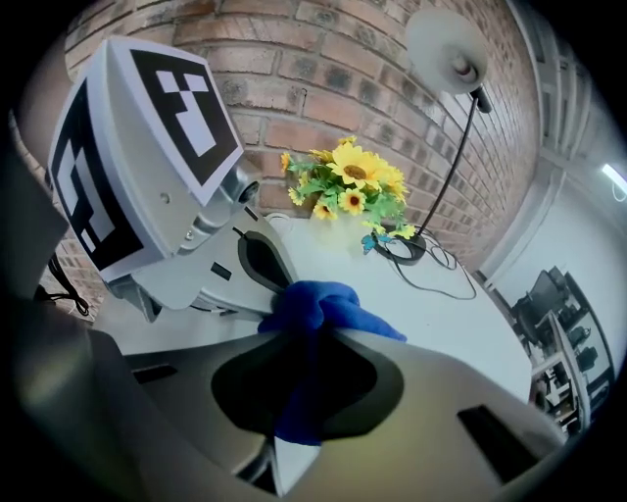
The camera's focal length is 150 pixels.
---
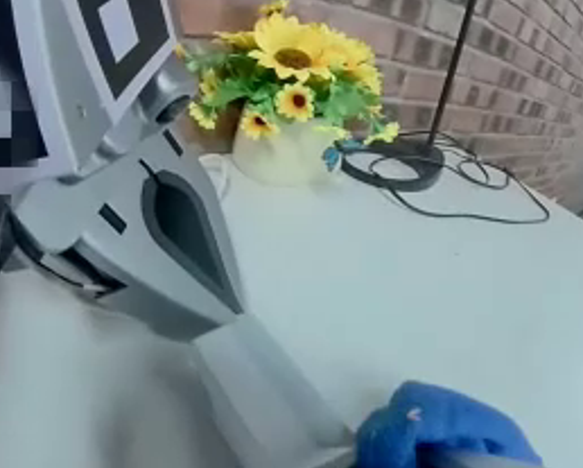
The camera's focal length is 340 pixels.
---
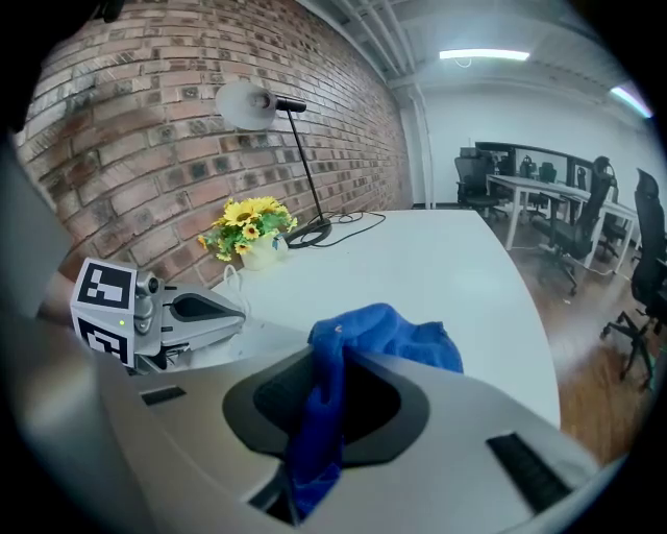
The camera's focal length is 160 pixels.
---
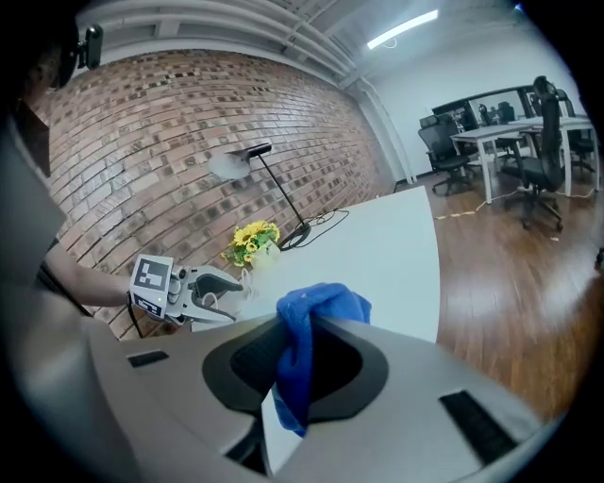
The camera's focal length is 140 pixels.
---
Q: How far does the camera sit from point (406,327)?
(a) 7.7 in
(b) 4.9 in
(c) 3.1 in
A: (b) 4.9 in
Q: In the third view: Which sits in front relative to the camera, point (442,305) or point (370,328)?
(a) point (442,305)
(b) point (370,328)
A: (b) point (370,328)
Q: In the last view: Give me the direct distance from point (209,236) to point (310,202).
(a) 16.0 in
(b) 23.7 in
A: (b) 23.7 in
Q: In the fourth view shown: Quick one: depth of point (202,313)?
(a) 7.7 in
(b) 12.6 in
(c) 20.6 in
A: (a) 7.7 in
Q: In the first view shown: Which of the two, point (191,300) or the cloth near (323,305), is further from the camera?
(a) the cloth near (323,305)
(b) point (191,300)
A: (a) the cloth near (323,305)
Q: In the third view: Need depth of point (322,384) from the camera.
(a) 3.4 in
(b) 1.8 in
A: (a) 3.4 in
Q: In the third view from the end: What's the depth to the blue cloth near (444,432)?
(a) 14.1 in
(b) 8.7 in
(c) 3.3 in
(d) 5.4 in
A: (c) 3.3 in
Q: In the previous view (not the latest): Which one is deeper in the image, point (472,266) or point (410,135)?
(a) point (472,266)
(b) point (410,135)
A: (b) point (410,135)
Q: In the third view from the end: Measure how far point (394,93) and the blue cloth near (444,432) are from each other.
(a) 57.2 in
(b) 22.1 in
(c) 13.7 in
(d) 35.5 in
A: (b) 22.1 in
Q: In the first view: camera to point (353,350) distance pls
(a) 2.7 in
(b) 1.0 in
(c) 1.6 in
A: (a) 2.7 in
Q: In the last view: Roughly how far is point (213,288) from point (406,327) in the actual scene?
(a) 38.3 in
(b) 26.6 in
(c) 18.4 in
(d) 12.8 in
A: (d) 12.8 in
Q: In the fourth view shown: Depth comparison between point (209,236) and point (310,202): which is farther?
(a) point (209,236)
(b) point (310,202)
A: (b) point (310,202)
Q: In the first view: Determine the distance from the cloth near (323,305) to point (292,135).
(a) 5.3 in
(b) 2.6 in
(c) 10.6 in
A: (c) 10.6 in
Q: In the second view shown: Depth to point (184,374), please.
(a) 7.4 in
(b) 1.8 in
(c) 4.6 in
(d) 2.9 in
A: (a) 7.4 in
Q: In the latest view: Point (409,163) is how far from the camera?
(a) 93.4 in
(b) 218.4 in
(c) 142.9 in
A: (a) 93.4 in
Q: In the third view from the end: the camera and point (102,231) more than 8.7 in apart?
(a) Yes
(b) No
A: (b) No
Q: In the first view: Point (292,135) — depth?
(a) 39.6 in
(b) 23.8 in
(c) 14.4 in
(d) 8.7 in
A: (d) 8.7 in
